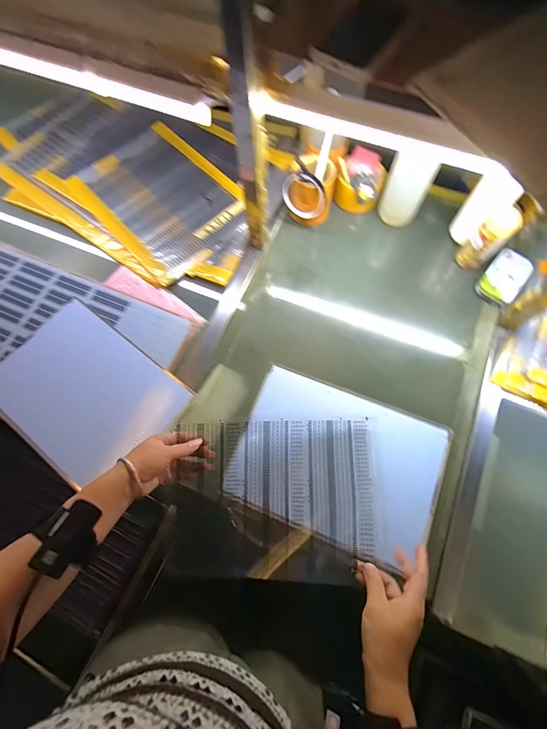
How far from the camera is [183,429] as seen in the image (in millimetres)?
512

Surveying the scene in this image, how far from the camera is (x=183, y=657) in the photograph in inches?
16.22

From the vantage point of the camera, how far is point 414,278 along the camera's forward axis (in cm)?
76.4

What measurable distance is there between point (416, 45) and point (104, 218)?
0.609 m

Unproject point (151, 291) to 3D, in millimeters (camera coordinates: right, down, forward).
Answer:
(-237, -141, 645)

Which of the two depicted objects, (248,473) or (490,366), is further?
(490,366)

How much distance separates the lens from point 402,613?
1.258 ft

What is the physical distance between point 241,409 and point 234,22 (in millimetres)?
507

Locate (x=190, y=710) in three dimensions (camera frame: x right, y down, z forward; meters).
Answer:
(-0.076, 0.318, 0.306)

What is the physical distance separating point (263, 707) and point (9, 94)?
1.592 m

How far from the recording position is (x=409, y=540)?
48.3cm

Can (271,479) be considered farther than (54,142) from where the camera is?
No

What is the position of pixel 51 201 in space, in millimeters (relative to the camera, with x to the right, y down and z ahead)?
(-535, -393, 803)

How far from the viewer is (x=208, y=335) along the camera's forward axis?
62.0 cm

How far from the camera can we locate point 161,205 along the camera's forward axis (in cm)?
70.8

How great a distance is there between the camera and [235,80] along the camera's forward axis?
0.392 metres

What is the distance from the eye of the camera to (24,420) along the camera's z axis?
64.8 centimetres

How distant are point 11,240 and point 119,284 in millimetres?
441

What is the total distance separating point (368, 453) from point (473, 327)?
0.322 metres

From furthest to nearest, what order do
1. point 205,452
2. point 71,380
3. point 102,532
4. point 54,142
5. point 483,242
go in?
1. point 54,142
2. point 71,380
3. point 483,242
4. point 205,452
5. point 102,532

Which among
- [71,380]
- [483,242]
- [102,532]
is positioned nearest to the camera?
[102,532]

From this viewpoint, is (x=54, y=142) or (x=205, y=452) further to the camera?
(x=54, y=142)

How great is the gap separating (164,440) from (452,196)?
0.698 metres
